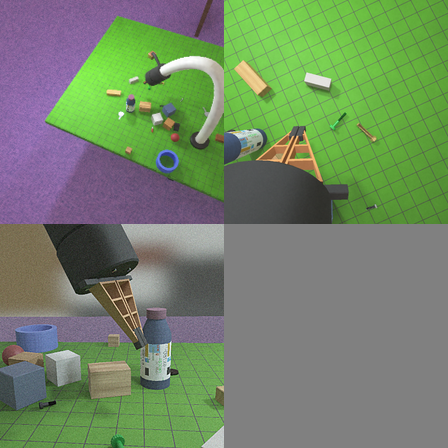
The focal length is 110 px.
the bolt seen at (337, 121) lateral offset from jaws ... Right by 6.0 centimetres.
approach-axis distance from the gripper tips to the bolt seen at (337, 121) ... 7.9 centimetres.
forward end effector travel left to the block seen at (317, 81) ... 10.6 centimetres.
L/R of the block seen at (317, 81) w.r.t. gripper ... Right.
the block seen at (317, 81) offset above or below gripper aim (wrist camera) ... Up by 4.2 centimetres.
